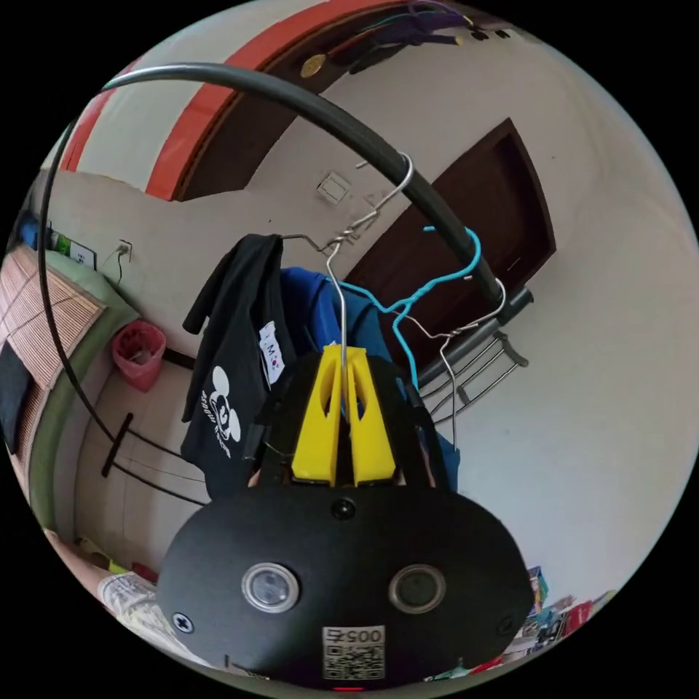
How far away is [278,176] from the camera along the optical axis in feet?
1.940

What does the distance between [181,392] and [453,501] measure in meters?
1.833

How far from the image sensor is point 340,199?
2.299 ft

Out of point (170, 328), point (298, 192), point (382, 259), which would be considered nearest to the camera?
point (298, 192)

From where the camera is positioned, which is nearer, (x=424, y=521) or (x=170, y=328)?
(x=424, y=521)

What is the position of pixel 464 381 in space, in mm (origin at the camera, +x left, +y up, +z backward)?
(-802, -189, -1307)

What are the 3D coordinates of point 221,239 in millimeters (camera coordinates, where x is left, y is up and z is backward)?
(612, 538, -761)

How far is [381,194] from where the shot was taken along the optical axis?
689mm

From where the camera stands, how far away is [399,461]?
6.2cm

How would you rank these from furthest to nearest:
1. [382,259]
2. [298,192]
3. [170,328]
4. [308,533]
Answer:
[170,328] > [382,259] > [298,192] > [308,533]

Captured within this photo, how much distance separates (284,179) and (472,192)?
822 mm

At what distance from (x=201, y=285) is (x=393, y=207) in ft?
3.478

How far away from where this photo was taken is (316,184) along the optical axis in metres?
0.642

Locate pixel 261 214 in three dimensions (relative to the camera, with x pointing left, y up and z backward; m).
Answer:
(0.390, 0.602, -0.711)

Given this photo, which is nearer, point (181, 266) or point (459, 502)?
point (459, 502)

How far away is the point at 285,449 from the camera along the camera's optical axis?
0.208 ft

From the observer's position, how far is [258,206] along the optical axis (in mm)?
679

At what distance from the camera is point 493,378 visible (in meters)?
1.170

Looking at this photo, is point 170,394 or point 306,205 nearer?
point 306,205

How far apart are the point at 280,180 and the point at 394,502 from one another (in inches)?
37.89

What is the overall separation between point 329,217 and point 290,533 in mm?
963

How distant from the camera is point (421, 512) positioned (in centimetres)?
4.3

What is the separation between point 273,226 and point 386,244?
511mm
